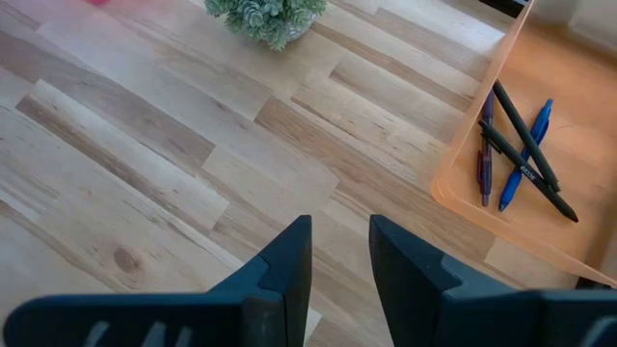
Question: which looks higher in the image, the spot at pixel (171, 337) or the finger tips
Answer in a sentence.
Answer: In the image, the finger tips appear higher than the spot at pixel (171, 337).

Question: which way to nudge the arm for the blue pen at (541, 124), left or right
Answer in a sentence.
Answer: For alignment with the blue pen at (541, 124), the direction of travel is right.

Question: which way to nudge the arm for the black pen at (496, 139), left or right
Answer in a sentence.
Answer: For alignment with the black pen at (496, 139), the direction of travel is right.

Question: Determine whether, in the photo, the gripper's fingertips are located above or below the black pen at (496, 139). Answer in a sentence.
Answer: In the photo, the gripper's fingertips are below the black pen at (496, 139).

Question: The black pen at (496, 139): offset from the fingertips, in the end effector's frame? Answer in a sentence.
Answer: The fingertips will meet the black pen at (496, 139) after a gripper-frame move of 0.173 m to the right, 0.022 m down and 0.214 m forward.

